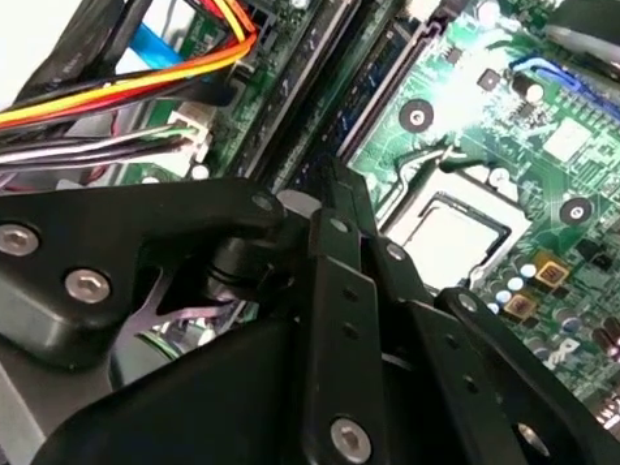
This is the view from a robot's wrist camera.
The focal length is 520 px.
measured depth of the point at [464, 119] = 17.9 cm
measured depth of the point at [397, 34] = 15.1 cm
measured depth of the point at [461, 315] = 11.9 cm
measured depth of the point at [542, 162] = 18.8 cm
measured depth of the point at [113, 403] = 6.3 cm
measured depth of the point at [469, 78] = 17.1 cm
